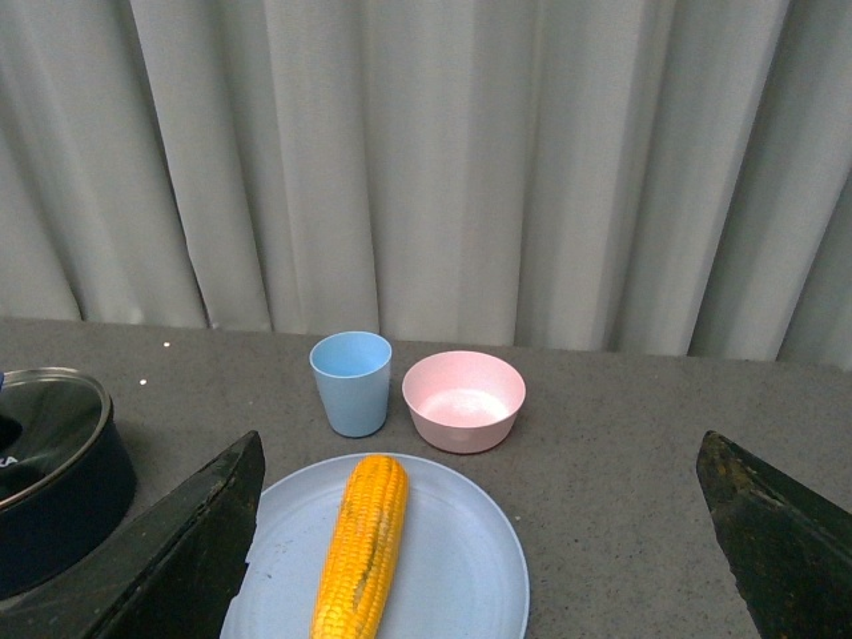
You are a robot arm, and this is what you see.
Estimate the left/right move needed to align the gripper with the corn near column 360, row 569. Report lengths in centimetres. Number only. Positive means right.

-5.1

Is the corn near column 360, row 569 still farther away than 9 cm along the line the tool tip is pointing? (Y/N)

Y.

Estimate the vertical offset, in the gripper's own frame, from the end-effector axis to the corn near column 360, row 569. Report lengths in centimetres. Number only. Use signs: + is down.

23.8

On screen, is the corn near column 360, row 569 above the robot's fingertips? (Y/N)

N.

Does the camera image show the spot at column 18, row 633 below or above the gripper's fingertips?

Below.

